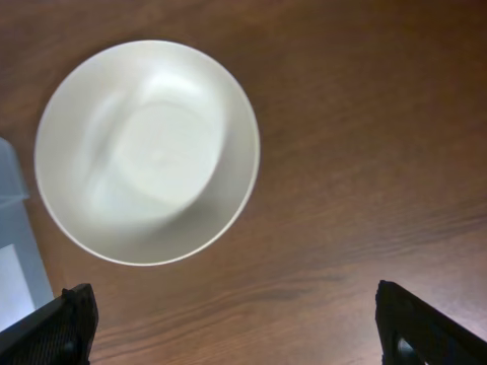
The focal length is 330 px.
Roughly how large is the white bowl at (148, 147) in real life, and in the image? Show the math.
Actual size ≈ 20.2 cm
Opposite edges: (66, 233), (227, 72)
Apparent size = sqrt((227 - 66)^2 + (233 - 72)^2) = 228 px
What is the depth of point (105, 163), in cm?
34.0
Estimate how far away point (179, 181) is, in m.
0.336
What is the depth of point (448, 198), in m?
0.313
